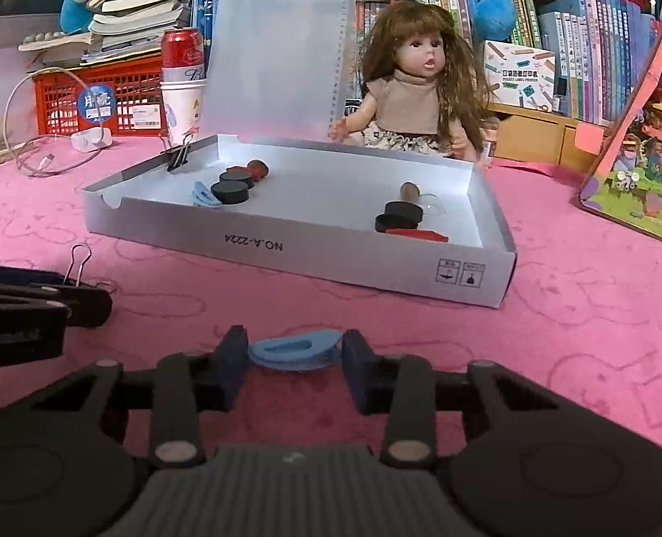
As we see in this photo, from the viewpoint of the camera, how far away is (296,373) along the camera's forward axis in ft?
0.54

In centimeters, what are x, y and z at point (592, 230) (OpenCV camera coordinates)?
(27.5, -3.4, 35.2)

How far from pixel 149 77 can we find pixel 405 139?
0.45 m

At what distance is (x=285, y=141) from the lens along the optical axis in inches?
17.27

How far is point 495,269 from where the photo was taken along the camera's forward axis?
211mm

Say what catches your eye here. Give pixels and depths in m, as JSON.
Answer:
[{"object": "blue clip", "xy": [294, 352], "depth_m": 0.158}]

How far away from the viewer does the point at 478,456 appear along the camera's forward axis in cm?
5.6

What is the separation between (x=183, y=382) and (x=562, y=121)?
63.7 centimetres

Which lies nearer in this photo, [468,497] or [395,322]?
[468,497]

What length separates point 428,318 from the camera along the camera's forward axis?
0.706 ft

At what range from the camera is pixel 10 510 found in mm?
33

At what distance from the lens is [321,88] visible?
1.713 ft

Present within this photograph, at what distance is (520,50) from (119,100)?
695mm

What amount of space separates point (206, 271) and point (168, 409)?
0.584 feet

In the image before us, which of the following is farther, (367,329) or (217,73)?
(217,73)

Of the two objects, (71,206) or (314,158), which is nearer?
(71,206)

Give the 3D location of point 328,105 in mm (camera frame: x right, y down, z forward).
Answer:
(-1, -226, 524)

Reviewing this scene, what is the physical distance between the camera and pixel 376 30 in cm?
44.9
